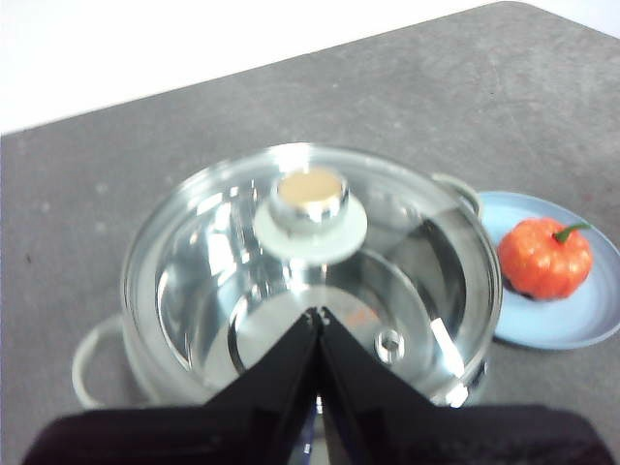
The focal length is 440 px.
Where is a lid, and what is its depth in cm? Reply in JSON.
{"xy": [289, 228], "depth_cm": 25.4}
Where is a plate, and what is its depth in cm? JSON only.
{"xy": [582, 320], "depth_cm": 40.9}
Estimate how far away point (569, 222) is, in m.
0.483
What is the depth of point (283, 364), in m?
0.094
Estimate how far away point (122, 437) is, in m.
0.053
